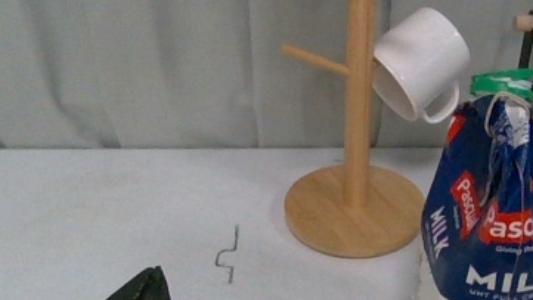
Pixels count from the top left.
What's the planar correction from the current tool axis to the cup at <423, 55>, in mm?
right: 50 millimeters, then down: 93 millimeters
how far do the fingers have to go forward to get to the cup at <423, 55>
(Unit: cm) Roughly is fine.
35 centimeters
